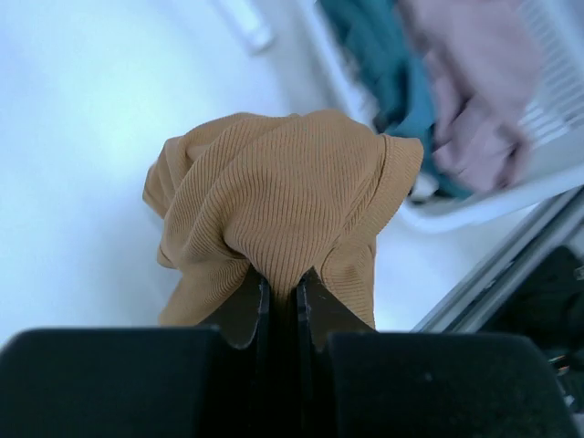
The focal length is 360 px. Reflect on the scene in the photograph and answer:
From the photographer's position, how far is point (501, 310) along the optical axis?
1.246 ft

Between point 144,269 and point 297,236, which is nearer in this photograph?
point 297,236

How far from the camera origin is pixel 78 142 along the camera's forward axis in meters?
0.350

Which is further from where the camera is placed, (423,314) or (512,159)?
(423,314)

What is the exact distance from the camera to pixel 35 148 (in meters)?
0.341

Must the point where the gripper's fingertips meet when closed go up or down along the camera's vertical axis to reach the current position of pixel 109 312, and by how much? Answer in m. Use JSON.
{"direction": "down", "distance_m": 0.061}

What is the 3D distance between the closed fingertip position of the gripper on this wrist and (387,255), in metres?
0.248

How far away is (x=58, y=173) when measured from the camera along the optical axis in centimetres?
33.9

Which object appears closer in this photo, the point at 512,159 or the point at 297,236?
the point at 297,236

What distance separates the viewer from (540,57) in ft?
0.977

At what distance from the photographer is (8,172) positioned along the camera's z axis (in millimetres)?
332

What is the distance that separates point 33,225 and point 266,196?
0.304 m

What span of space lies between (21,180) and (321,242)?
1.125 ft

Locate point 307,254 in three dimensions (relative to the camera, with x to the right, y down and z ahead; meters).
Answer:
(0.005, 0.010, 0.118)

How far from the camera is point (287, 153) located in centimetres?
13.2

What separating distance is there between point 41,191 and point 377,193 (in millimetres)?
332

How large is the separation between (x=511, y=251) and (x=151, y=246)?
390mm

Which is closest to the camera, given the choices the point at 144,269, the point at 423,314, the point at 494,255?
the point at 144,269

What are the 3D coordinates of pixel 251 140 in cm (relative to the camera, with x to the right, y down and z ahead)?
(-1.7, -3.2, 14.0)

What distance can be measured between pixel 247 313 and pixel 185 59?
382 mm

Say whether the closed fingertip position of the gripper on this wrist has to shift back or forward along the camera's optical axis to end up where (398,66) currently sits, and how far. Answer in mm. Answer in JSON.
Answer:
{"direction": "forward", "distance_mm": 140}

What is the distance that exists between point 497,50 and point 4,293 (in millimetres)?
464

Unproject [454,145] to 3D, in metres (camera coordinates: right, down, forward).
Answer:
(0.132, -0.063, 0.289)

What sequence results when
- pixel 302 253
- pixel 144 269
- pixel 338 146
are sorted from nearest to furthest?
pixel 302 253 < pixel 338 146 < pixel 144 269

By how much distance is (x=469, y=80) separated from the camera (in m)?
0.284

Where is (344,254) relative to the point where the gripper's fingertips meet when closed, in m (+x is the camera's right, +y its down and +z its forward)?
(0.022, -0.007, -0.010)

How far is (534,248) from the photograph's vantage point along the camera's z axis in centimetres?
40.7
